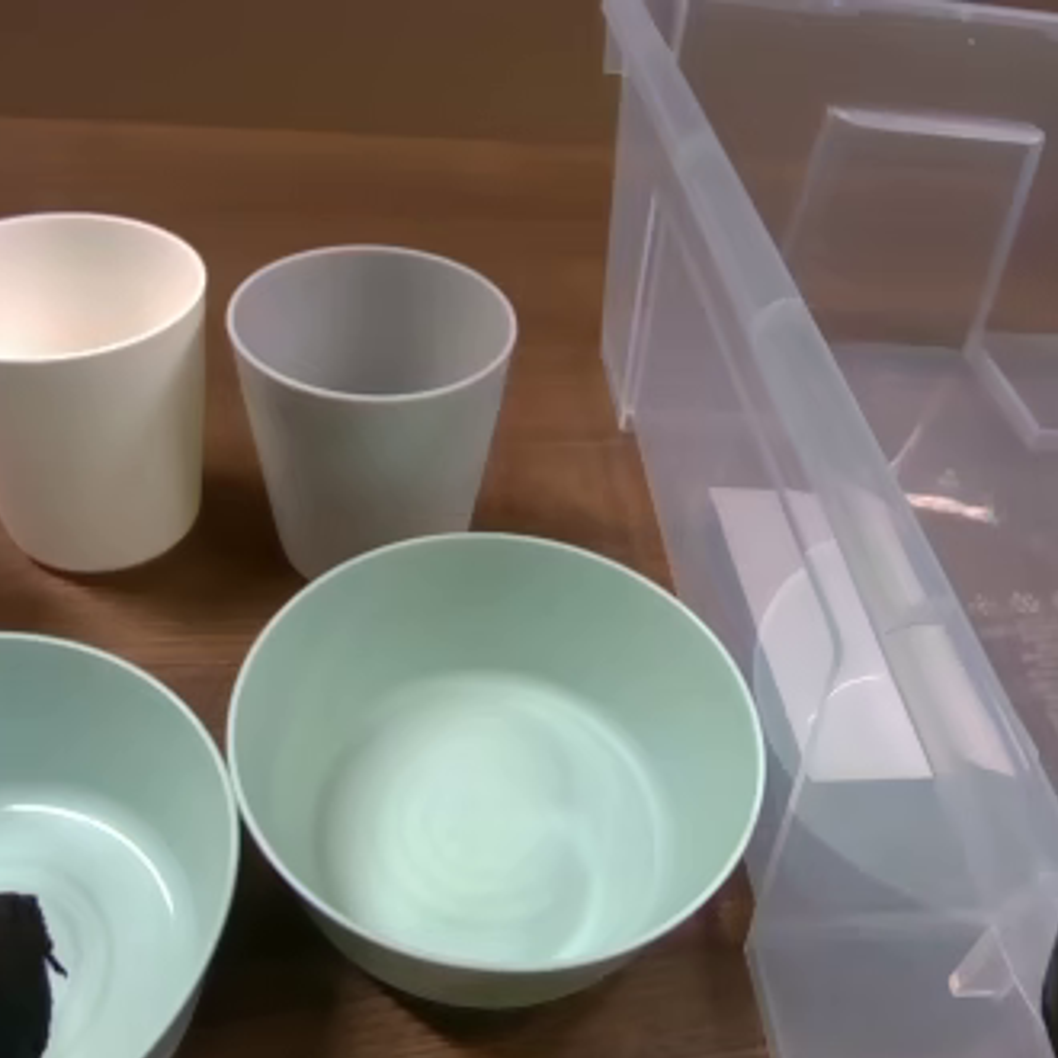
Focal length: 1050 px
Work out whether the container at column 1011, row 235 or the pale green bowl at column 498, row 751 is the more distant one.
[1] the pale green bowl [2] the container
[2] the container
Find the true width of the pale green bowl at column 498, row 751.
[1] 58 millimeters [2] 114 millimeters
[2] 114 millimeters
